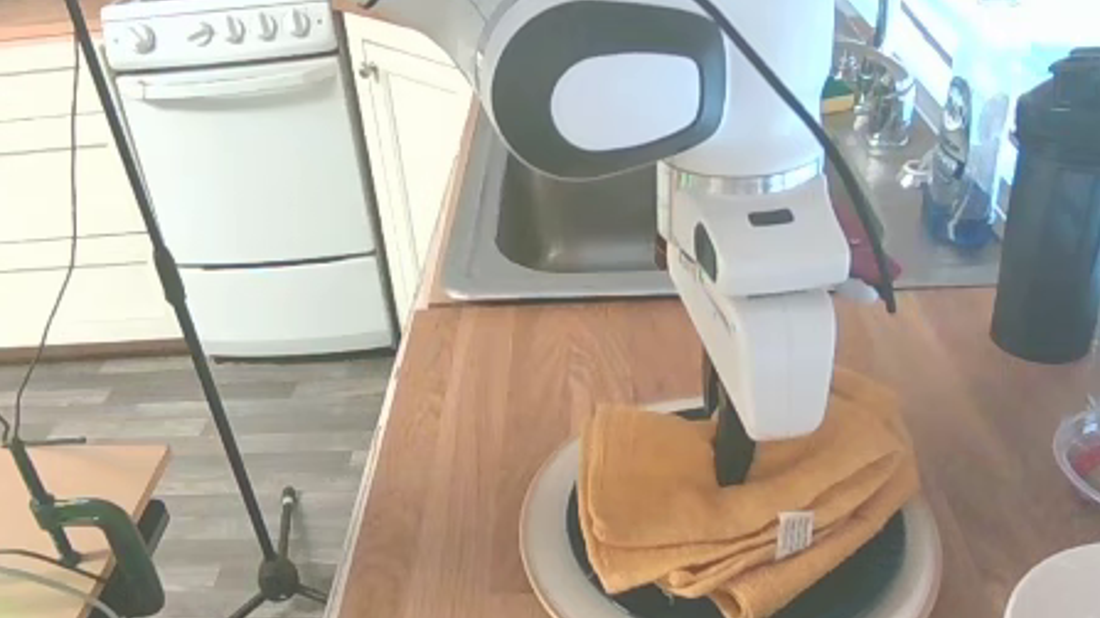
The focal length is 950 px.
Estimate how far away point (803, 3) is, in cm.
43.5
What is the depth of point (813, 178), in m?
0.481
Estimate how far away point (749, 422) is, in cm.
47.2
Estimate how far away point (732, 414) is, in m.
0.564
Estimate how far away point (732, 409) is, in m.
0.561
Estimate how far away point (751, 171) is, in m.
0.468
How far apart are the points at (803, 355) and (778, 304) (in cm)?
2.7
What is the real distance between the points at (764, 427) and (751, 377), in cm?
2.9
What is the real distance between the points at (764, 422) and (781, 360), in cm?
3.4
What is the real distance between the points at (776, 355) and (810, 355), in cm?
1.7
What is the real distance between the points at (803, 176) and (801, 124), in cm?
2.6
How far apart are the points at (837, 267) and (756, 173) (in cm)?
6.0
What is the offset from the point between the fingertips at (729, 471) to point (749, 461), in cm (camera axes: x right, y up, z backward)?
0.7, 0.9, 1.8
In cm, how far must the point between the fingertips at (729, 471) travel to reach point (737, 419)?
5.7
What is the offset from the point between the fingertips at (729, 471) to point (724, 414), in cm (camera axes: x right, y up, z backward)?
-1.5, 4.2, 4.5
